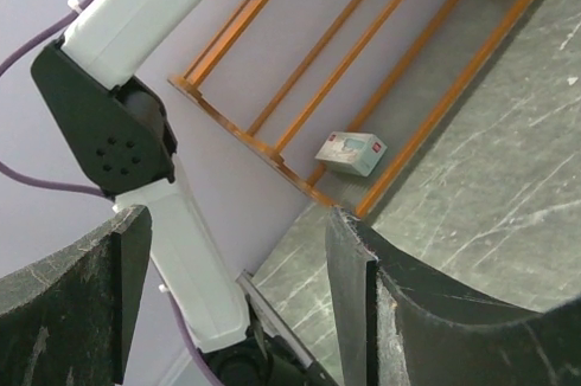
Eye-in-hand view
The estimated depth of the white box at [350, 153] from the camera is 748 millimetres.
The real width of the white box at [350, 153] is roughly 61 millimetres.
